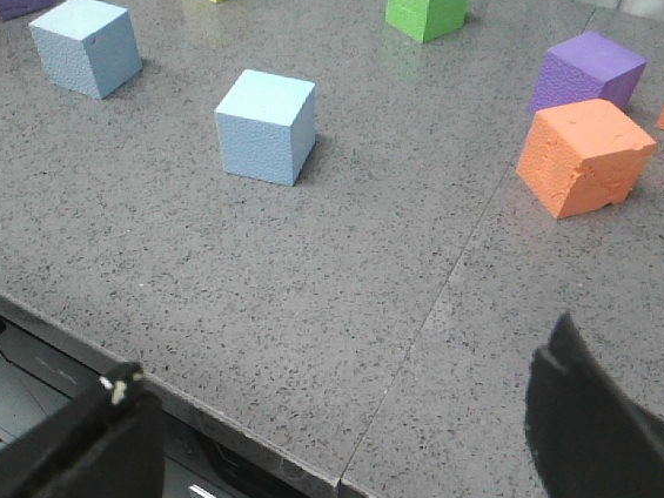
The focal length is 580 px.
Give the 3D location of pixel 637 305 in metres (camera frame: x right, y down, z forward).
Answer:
(0.204, 0.038, 0.391)

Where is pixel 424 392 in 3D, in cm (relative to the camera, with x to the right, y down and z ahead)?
(5.5, 8.5, 34.4)

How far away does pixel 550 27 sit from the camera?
64.2 centimetres

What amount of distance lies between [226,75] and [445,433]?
395 millimetres

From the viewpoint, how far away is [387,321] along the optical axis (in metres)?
0.376

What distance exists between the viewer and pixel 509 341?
1.210 ft

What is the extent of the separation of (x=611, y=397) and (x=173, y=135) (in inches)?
18.09

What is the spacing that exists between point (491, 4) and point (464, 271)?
416mm

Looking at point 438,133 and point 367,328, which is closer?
point 367,328

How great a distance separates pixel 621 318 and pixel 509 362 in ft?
0.285

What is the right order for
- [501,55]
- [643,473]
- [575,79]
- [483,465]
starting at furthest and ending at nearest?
1. [501,55]
2. [575,79]
3. [483,465]
4. [643,473]

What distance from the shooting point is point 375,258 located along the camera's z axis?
411 mm

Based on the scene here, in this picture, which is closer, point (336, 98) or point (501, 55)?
point (336, 98)

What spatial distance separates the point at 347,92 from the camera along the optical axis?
549 millimetres

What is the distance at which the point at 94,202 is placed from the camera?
440mm

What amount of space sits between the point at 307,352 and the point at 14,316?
20.3 cm

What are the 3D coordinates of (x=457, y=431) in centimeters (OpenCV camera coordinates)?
(7.1, 10.2, 32.8)

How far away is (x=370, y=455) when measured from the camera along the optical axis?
31.8 cm

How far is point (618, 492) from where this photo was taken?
84mm

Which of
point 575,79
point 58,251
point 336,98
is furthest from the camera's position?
point 336,98

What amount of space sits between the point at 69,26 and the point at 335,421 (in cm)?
40.2

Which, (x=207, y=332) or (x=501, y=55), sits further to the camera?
(x=501, y=55)

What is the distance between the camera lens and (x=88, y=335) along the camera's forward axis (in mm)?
362
